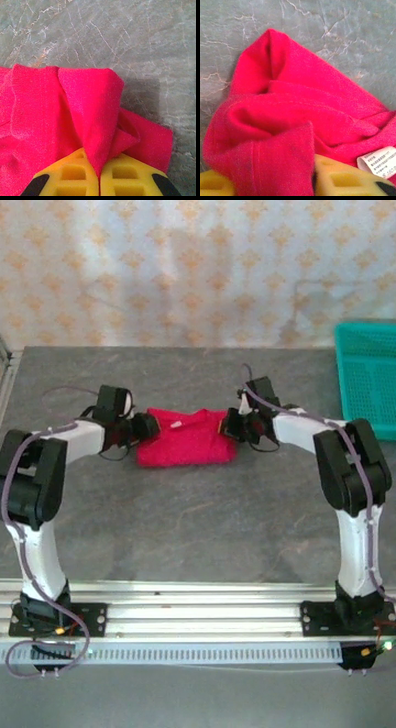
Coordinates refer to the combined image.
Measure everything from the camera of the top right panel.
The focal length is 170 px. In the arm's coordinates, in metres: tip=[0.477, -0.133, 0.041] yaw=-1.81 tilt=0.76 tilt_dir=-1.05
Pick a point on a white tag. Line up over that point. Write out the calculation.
White tag: at (381, 163)
Spot straight below the gripper: (257, 154)
Offset right in the image ≈ 0.065 m
Offset up in the image ≈ -0.007 m
Image right, in the arm's axes = (cos(yaw), sin(yaw)) = (cos(-1.81), sin(-1.81)) = (-0.237, -0.972)
Image up, in the arm's axes = (-sin(yaw), cos(yaw)) = (0.972, -0.237)
Move = offset right × image right + offset up × image up = 0.065 × (-0.237, -0.972) + (-0.007) × (0.972, -0.237) = (-0.022, -0.062) m
New position = tip + move = (0.477, -0.133) + (-0.022, -0.062) = (0.455, -0.195) m
Length of the move = √((-0.022)² + (-0.062)²) = 0.066 m
Lined up already (within 0.02 m)? 0.066 ≥ 0.02, so no
